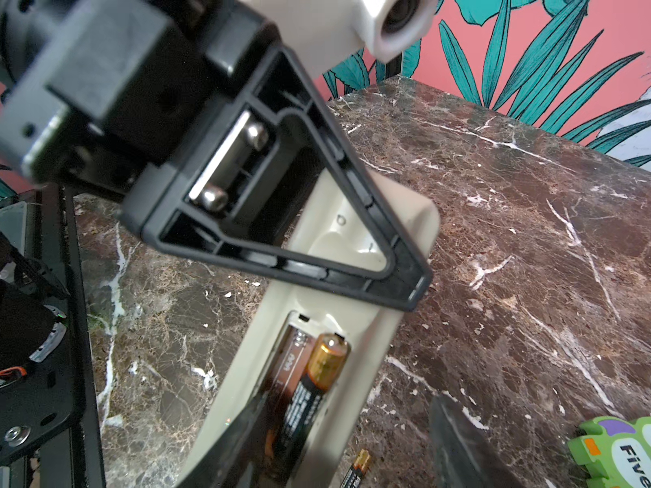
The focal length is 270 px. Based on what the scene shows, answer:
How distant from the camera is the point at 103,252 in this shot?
37.7 cm

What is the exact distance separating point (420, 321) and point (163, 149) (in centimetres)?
25.0

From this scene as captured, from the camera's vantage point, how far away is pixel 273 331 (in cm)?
9.5

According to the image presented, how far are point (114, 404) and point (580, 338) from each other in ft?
1.392

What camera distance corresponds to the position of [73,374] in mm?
263

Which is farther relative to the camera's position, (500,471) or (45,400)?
(45,400)

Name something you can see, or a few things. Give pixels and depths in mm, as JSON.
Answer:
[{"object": "remote", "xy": [235, 371], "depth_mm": 99}]

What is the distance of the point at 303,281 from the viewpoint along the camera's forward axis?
0.085 m

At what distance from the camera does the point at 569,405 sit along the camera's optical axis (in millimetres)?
201

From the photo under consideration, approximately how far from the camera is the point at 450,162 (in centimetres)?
42.8

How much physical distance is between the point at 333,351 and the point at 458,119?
563mm

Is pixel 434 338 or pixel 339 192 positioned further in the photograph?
pixel 434 338

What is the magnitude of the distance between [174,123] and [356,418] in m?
0.101

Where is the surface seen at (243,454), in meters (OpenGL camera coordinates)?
(-0.021, -0.050, -0.070)

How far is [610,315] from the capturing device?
9.57 inches

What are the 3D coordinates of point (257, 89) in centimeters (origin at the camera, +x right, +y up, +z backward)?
(-1.8, 4.0, -7.9)

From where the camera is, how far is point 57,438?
237mm

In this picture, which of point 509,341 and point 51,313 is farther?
point 51,313
